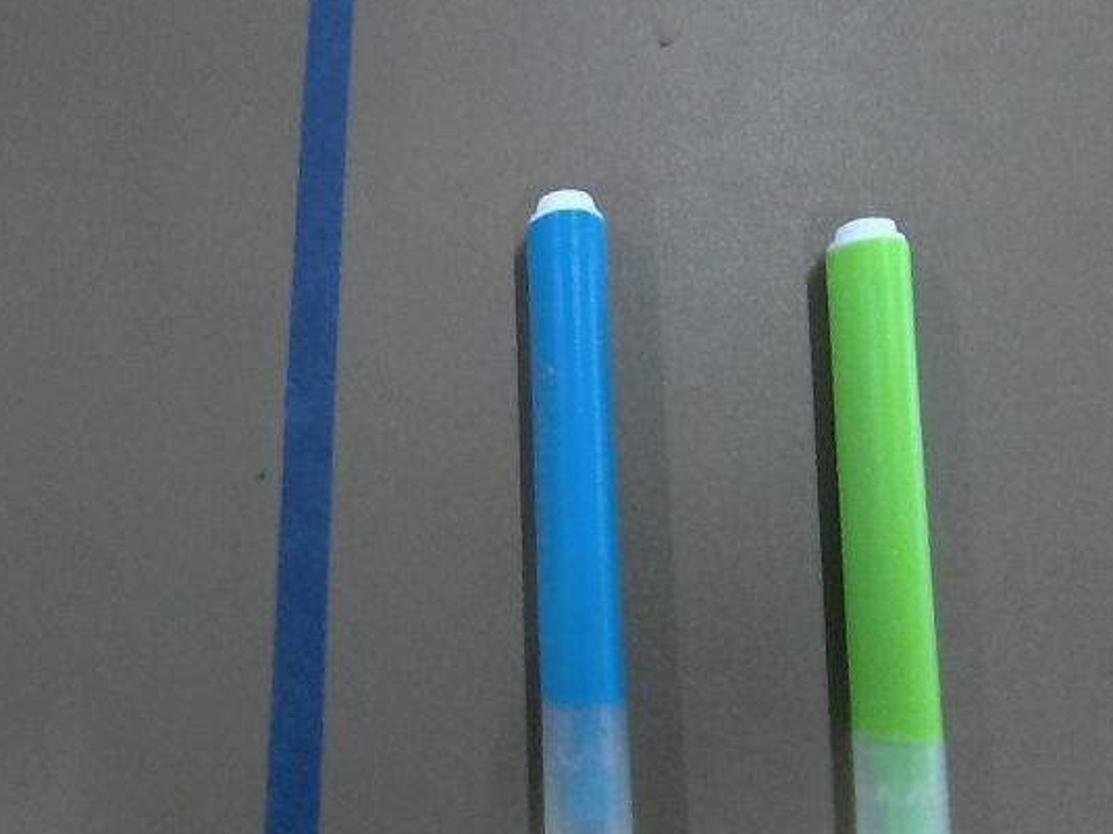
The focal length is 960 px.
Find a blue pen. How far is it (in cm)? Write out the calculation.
Position in the image: (585, 716)
Edge pixels: (537, 538), (616, 536)
Size in pixels = √((616 − 537)² + (538 − 536)²) = 79 px
True size ≈ 1.4 cm
Distance = focal length × true size / size in pixels = 960 × 1.4 / 79 = 17.0 cm
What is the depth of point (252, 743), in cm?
17.9
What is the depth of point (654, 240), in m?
0.201
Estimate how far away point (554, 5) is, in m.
0.215
